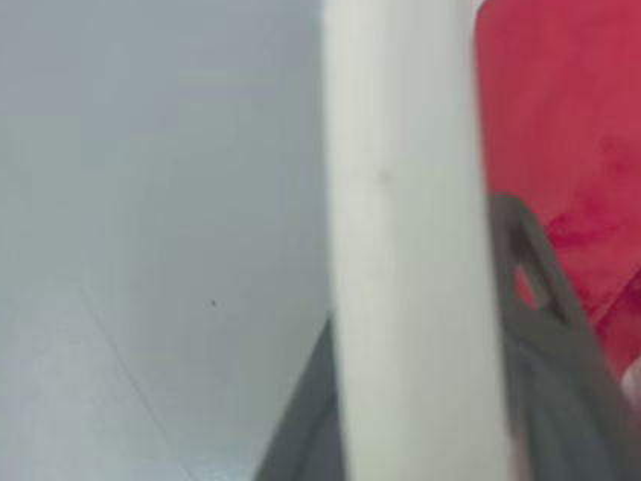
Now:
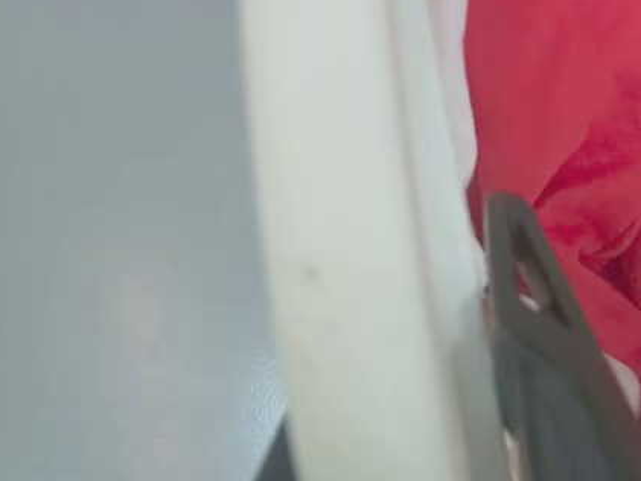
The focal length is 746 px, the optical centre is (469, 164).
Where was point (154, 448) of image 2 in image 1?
out of view
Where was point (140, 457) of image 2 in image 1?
out of view
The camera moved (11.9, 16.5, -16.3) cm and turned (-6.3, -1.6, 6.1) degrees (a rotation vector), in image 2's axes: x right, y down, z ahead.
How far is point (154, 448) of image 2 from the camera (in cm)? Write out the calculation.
Same point in image 1: out of view, so can't triangulate
Depth ≈ 25.9 cm
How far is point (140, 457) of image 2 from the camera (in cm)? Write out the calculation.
Same point in image 1: out of view, so can't triangulate
Depth ≈ 25.9 cm
